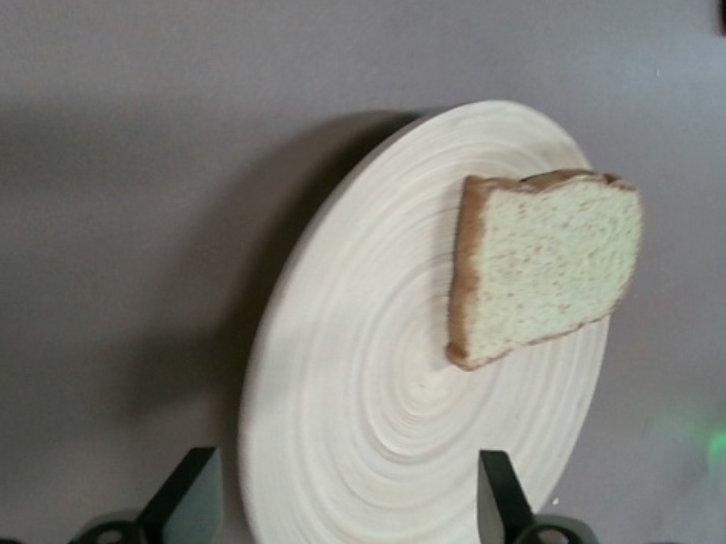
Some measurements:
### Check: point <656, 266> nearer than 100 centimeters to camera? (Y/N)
Y

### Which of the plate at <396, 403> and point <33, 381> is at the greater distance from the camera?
The plate at <396, 403>

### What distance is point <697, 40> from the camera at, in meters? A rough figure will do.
About 0.55 meters

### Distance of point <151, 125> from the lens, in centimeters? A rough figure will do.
About 24 centimeters

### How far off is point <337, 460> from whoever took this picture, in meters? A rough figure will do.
About 0.31 meters

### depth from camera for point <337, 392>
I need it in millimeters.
About 304 millimeters

